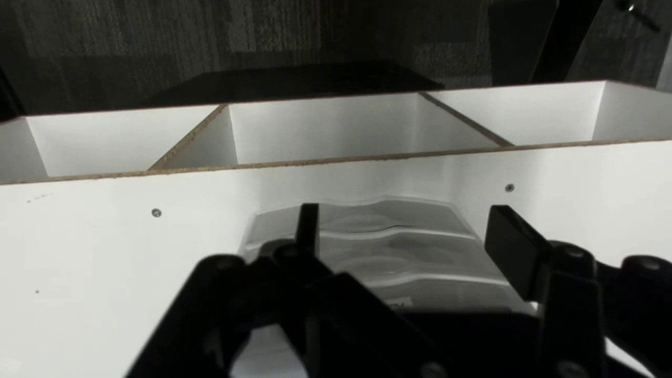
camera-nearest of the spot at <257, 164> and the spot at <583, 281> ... the spot at <583, 281>
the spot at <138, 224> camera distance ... 322 mm
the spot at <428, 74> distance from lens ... 1046 mm
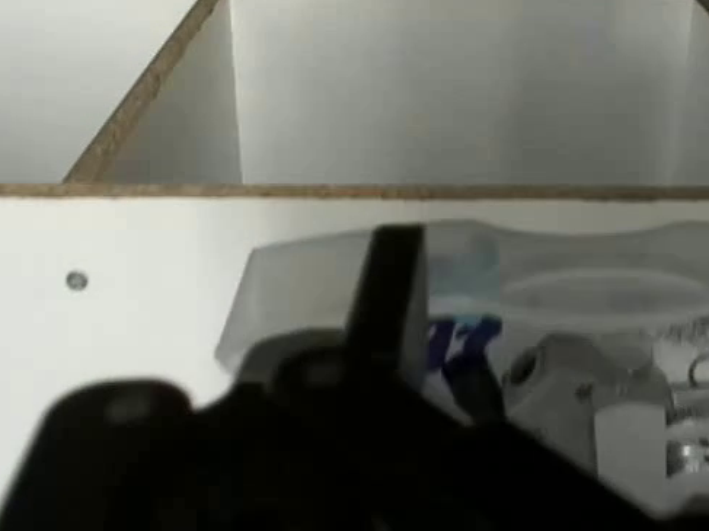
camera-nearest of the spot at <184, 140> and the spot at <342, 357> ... the spot at <342, 357>
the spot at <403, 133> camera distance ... 688 mm
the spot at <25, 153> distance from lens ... 715 mm
